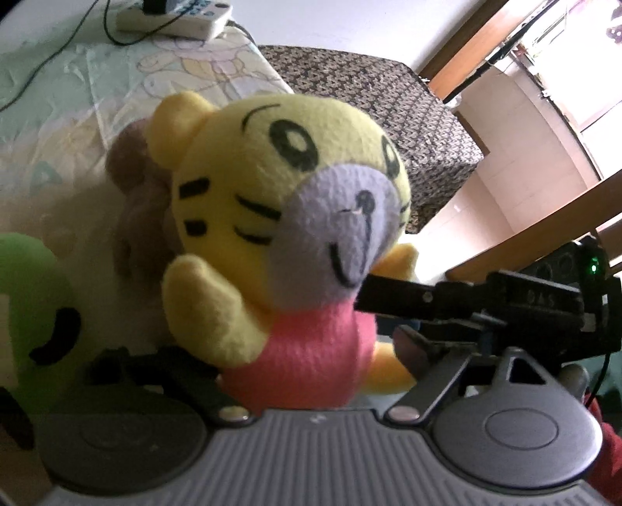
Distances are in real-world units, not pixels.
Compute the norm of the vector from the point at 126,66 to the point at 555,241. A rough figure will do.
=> about 140 cm
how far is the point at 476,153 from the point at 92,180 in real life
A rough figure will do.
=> about 97 cm
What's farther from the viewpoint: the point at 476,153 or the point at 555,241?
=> the point at 555,241
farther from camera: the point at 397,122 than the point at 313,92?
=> yes
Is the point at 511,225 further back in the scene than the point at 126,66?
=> yes
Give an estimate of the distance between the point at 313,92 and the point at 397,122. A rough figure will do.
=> about 22 cm
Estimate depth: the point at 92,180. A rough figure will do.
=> about 17 cm
